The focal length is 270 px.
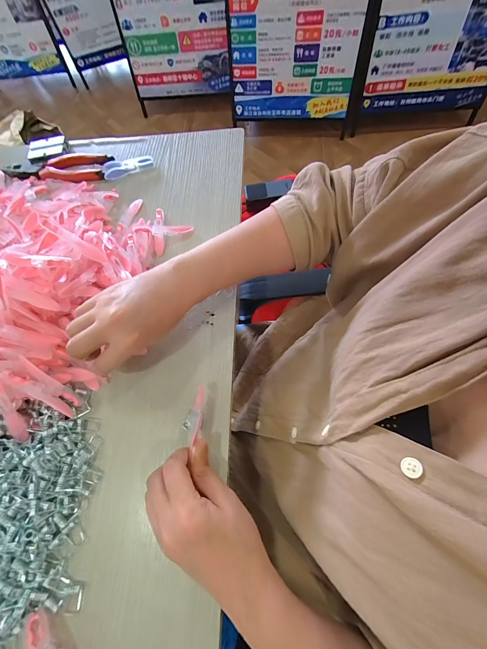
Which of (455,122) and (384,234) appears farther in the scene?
(455,122)

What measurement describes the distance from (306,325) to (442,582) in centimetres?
34.4

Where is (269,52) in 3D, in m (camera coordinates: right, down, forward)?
(0.118, -1.219, 1.230)

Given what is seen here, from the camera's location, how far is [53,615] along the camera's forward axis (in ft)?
0.795

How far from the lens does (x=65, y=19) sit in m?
1.665

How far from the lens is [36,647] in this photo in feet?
0.741

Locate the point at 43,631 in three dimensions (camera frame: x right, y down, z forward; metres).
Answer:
(-0.170, 0.261, 0.234)

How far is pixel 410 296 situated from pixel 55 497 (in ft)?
1.197

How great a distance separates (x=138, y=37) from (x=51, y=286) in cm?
181.8

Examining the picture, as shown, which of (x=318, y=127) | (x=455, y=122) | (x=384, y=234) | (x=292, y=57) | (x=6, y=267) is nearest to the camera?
(x=384, y=234)

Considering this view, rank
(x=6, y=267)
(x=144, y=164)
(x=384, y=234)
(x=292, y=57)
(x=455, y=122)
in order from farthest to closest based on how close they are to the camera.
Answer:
(x=455, y=122) > (x=292, y=57) > (x=144, y=164) > (x=6, y=267) > (x=384, y=234)

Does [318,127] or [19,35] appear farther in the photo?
[19,35]

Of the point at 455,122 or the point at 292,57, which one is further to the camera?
the point at 455,122

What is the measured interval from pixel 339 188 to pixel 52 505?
423 mm

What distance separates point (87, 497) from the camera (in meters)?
0.277

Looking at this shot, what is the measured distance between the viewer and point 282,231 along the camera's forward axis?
0.955ft

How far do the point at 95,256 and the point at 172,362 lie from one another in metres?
0.150

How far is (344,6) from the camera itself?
1.133 m

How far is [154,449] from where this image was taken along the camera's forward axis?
290 mm

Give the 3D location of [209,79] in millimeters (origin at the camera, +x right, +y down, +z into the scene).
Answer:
(-181, -1321, 1481)

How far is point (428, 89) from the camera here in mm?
1347

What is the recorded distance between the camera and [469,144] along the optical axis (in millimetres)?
204

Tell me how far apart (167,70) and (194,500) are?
1986 mm
